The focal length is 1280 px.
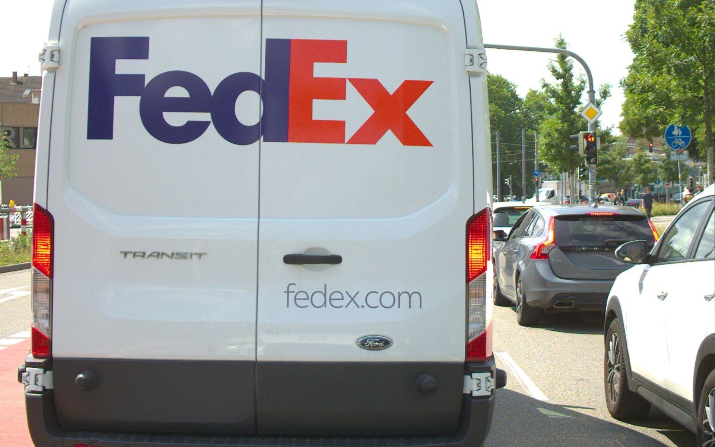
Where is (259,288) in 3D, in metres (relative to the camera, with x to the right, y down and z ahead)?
(-0.39, 0.28, 5.17)

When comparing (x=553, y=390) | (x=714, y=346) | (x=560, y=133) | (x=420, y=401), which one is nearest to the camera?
(x=420, y=401)

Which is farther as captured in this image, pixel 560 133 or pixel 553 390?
pixel 560 133

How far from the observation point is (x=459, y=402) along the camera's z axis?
5.09 metres

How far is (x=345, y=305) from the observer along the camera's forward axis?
5136mm

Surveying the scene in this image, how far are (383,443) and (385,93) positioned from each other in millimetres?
1402

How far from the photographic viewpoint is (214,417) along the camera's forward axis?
17.2 feet

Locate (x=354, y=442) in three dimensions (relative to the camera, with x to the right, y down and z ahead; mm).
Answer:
(-3, 887, 5092)

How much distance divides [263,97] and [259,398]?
1.21m

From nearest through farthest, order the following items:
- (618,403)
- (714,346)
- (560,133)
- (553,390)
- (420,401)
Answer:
(420,401), (714,346), (618,403), (553,390), (560,133)

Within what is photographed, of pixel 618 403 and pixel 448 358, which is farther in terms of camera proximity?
pixel 618 403

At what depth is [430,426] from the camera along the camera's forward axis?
506 centimetres

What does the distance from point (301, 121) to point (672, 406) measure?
3.42m

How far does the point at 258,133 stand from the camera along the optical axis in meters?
5.23

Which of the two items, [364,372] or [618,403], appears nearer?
[364,372]

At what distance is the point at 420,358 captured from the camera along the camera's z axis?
5.15 metres

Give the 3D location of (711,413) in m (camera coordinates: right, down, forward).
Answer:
(1.84, 1.00, 6.59)

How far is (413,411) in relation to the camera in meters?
5.12

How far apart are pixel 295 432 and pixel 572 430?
3.89m

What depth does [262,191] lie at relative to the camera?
5.18m

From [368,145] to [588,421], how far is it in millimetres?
4314

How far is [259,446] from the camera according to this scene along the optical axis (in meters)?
5.06

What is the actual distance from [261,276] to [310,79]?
0.82m
